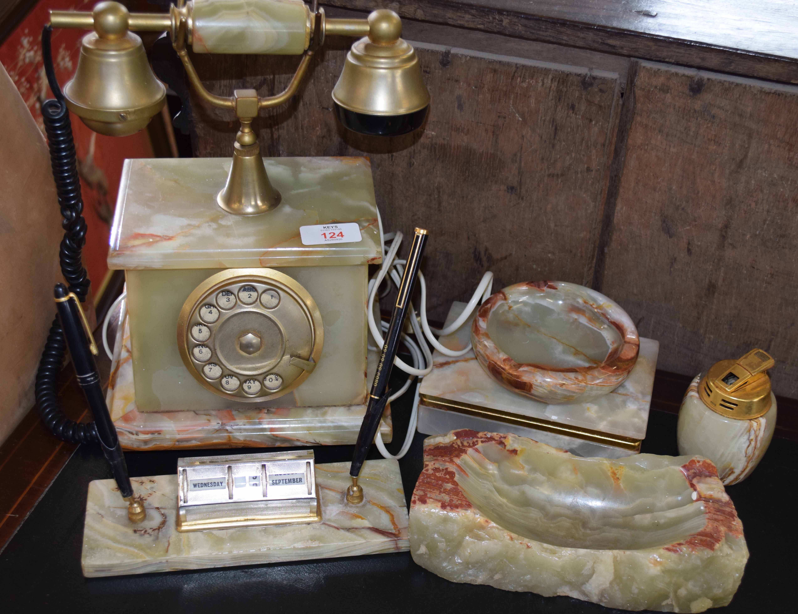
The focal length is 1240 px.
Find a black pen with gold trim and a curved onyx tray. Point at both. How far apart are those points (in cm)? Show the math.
Black pen with gold trim: at (385, 364), depth ≈ 61.9 cm
Curved onyx tray: at (575, 523), depth ≈ 66.2 cm
Offset in the image plane ≈ 13.3 cm
Depth offset = 66.2 − 61.9 = 4.3 cm
Straight-line distance = √(offset in the image plane² + depth offset²) = √(13.3² + 4.3²) = 14.0 cm
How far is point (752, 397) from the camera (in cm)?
66.4
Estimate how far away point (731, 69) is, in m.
0.657
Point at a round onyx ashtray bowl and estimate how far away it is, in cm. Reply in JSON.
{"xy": [555, 340], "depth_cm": 72.0}
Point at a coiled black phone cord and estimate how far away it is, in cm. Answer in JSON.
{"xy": [67, 255], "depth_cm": 70.8}
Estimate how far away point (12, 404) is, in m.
0.710
